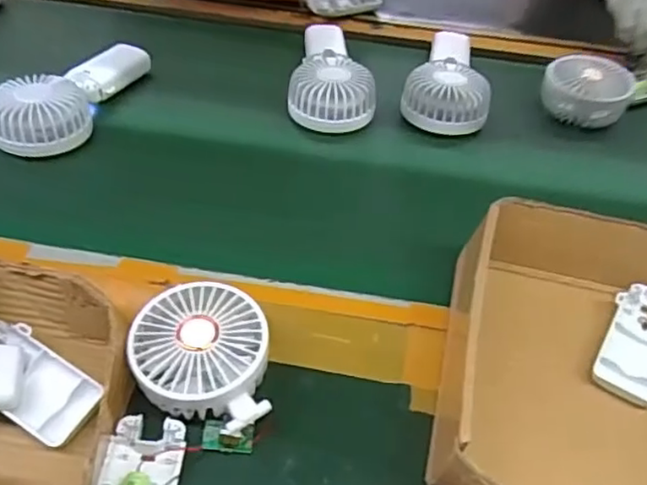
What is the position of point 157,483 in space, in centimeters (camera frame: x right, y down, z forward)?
(-9.7, 14.1, 37.0)

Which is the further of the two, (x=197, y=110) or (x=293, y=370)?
(x=197, y=110)

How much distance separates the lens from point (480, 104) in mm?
629

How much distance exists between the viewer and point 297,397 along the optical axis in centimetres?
42.1

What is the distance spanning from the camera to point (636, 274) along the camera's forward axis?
0.469 meters

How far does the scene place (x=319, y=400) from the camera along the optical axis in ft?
1.388

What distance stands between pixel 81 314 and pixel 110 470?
0.114m

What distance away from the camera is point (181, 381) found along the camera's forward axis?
387 millimetres

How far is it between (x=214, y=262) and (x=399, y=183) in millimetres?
188

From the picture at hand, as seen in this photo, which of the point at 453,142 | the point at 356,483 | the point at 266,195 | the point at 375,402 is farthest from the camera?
the point at 453,142

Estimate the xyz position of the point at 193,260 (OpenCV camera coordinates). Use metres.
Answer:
(-0.116, 0.016, 0.560)

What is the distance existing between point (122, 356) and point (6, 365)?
7.4cm

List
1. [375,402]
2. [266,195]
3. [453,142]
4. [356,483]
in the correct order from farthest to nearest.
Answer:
[453,142], [266,195], [375,402], [356,483]

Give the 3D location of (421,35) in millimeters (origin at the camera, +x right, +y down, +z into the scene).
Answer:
(116, -247, 752)

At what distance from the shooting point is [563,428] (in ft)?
1.346

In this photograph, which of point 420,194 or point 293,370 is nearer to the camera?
point 293,370

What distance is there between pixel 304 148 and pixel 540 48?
330 millimetres

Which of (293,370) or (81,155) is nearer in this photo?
(293,370)

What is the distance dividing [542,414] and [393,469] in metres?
0.107

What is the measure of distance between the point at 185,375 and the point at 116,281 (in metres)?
0.122

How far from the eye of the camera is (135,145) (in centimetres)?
60.4

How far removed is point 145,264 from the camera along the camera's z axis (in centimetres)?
49.5

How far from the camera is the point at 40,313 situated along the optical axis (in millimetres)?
447
